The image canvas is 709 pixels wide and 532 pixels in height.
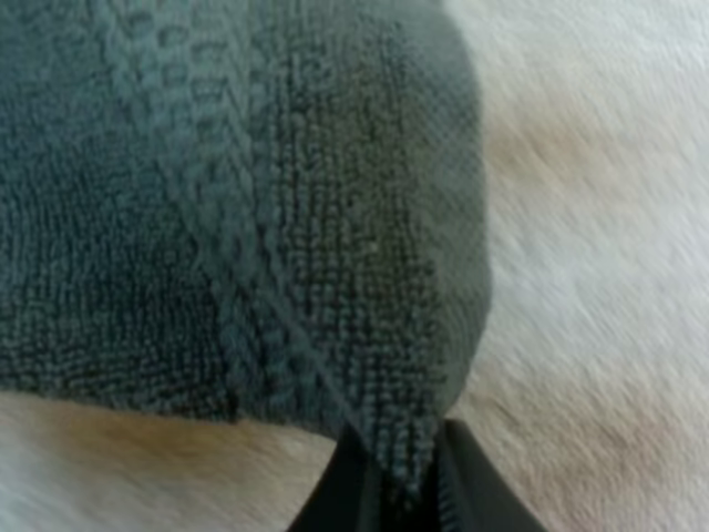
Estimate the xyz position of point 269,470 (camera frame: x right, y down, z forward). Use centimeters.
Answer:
(-2.3, 4.9, 16.9)

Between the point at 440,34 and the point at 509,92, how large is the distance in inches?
1.17

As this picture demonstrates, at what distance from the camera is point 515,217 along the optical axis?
183mm

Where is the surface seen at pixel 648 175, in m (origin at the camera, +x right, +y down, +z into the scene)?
(0.081, -0.028, 0.192)

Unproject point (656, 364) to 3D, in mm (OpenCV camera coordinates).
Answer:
(83, 25, 193)

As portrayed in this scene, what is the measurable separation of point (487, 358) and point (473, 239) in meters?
0.038

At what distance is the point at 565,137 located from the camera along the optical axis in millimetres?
186

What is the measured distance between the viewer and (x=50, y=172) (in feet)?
0.467

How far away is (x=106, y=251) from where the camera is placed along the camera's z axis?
0.461 feet

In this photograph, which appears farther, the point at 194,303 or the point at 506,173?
the point at 506,173

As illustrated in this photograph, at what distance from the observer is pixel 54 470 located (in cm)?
16.0

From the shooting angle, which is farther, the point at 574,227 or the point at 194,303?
the point at 574,227

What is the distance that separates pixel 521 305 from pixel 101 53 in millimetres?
120

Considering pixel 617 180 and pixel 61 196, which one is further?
pixel 617 180

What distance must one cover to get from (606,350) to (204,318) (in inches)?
4.44

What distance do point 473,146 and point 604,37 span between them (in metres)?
0.060

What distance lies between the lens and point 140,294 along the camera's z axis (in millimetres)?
141

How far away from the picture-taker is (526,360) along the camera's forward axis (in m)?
0.185

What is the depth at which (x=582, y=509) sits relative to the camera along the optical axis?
18.8 cm

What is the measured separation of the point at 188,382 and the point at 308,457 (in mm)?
40

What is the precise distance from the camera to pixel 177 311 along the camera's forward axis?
0.141 m
